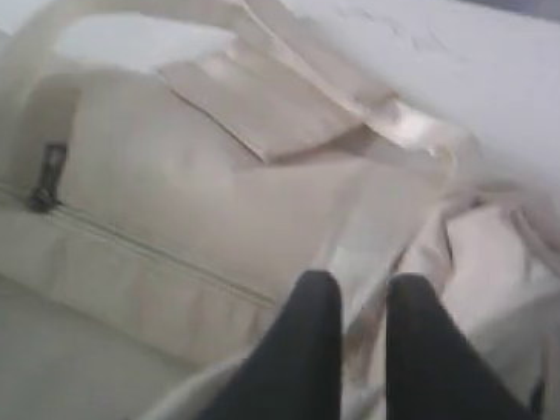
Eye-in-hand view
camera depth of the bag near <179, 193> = 0.324 m.
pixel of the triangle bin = Triangle bin not found.
